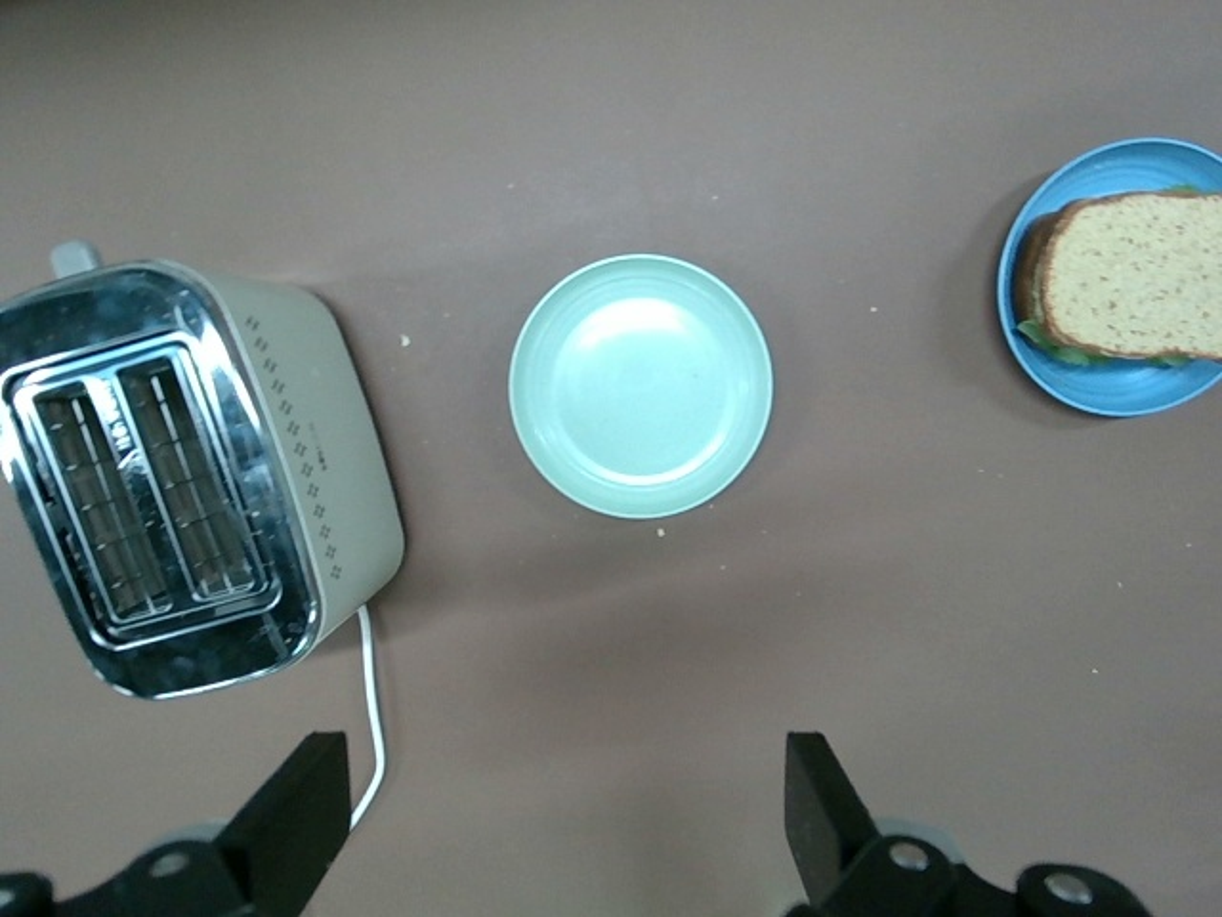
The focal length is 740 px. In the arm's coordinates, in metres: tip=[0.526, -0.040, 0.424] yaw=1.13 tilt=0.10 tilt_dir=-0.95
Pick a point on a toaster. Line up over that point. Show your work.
Toaster: at (193, 463)
Spot straight below the gripper: (630, 449)
Error right in the picture ≈ -0.250 m
Error up in the picture ≈ 0.023 m
Picture right, in the arm's axes = (cos(yaw), sin(yaw)) = (cos(1.13), sin(1.13)) = (0.427, 0.904)
Picture up, in the arm's axes = (-sin(yaw), cos(yaw)) = (-0.904, 0.427)
Move = error right × picture right + error up × picture up = -0.250 × (0.427, 0.904) + 0.023 × (-0.904, 0.427) = (-0.128, -0.216) m
New position = tip + move = (0.526, -0.040) + (-0.128, -0.216) = (0.398, -0.256) m
Length of the move = √((-0.128)² + (-0.216)²) = 0.251 m
Lined up already (within 0.02 m)? 0.251 ≥ 0.02, so no
